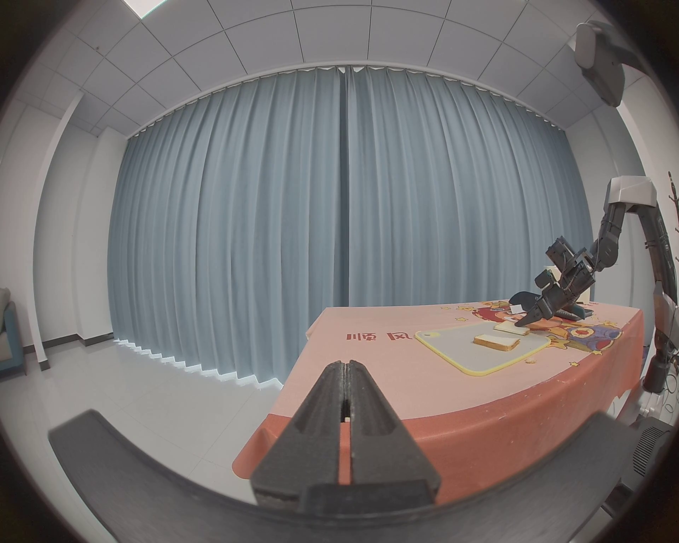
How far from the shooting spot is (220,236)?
1.26 meters

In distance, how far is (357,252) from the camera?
118.6 centimetres

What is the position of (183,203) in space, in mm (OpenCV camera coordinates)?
(-1365, -601, 1261)

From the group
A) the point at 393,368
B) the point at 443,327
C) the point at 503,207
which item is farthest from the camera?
the point at 503,207

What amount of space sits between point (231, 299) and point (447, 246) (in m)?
1.61

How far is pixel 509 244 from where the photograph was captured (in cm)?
116.0

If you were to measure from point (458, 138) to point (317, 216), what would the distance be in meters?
1.36

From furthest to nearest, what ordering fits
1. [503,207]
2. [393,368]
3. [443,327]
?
[503,207] > [443,327] > [393,368]

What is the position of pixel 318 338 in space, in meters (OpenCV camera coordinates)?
(-0.047, 0.146, 0.389)

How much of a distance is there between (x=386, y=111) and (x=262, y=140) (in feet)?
3.35

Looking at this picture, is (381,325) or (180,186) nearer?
(381,325)

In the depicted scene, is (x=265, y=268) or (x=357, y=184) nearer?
(x=357, y=184)

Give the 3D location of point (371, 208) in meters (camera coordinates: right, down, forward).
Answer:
(0.214, -0.434, 1.209)

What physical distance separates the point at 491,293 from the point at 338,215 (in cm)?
129.5

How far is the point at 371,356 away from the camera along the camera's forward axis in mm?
302

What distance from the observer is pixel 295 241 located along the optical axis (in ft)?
4.05

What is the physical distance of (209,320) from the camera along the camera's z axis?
1282 mm

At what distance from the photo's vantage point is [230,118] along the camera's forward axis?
3.990 ft

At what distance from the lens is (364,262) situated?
3.985 ft

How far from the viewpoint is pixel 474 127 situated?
1.15m

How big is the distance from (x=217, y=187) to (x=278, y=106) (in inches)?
34.26

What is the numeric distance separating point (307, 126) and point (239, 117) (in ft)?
2.30
